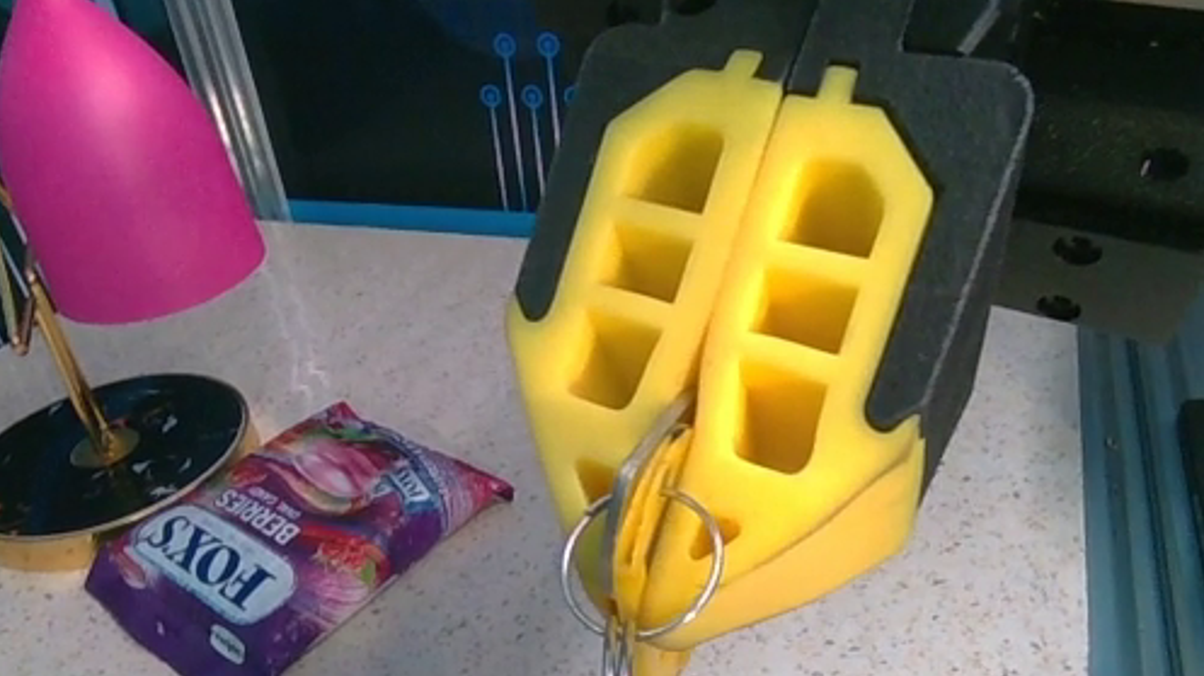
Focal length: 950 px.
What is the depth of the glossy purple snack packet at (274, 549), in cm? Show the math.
Real span: about 15.0 cm
Opposite edges: (154, 652), (405, 440)
Span in pixels = sqrt((405 - 154)^2 + (652 - 440)^2) = 329 px
Distance from the camera = focal length * real span / span in pixels = 950 * 15.0 / 329 = 43.3 cm
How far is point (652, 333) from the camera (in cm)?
10.8
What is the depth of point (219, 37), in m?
0.788
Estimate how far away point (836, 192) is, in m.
0.105
